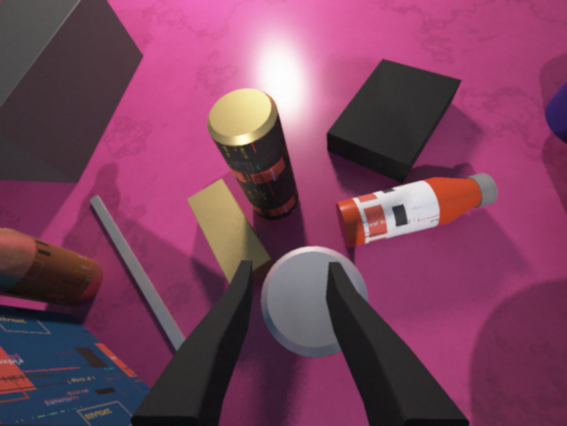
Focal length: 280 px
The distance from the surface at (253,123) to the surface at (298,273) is 4.2 inches.
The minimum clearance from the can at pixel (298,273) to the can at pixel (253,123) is 3.3 inches.
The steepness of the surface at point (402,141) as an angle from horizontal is 0 degrees.
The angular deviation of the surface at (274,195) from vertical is 0 degrees.
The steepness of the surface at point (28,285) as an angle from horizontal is 90 degrees.
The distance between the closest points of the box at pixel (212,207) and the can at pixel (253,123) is 0.5 inches.
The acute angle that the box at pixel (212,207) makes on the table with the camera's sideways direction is 59 degrees.
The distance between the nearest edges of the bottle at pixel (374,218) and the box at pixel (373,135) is 0.6 inches.
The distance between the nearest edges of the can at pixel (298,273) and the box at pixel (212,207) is 1.5 inches.
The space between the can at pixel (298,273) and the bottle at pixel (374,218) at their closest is 1.6 inches.
